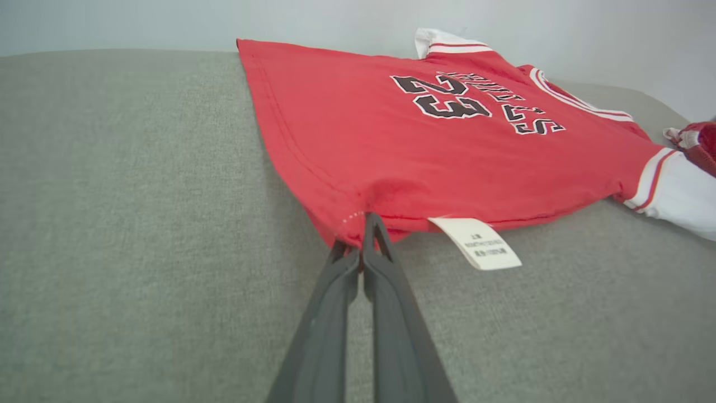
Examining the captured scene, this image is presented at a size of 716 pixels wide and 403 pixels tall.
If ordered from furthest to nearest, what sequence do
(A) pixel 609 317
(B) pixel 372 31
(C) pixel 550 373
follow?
(B) pixel 372 31 → (A) pixel 609 317 → (C) pixel 550 373

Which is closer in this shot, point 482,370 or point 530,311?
point 482,370

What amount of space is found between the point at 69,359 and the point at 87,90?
19.2 centimetres

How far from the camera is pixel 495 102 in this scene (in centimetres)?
27.6

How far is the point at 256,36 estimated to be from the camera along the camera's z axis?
15.78 inches

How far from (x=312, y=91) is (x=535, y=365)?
0.761 feet

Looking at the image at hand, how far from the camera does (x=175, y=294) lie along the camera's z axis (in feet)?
0.388

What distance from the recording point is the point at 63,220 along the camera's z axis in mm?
130

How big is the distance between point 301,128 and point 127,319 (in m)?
0.138

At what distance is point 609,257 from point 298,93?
0.257 m

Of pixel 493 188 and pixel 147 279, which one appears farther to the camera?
pixel 493 188

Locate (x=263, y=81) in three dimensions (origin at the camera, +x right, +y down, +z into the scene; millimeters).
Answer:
(-77, -93, 230)

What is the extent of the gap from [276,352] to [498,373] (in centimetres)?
10.2

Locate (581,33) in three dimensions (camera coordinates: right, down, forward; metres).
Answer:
(0.468, -0.328, 0.538)

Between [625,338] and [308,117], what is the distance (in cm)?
24.3

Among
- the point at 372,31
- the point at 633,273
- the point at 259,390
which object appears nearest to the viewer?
the point at 259,390

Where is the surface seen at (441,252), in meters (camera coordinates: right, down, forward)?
(0.048, 0.034, 0.153)

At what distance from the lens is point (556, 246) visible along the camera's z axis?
6.83 inches

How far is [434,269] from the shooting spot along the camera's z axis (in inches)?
5.78

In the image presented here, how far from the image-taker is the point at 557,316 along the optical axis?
0.480 ft

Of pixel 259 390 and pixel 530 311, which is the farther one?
pixel 530 311

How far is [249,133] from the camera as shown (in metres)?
0.186

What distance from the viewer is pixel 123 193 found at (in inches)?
5.65
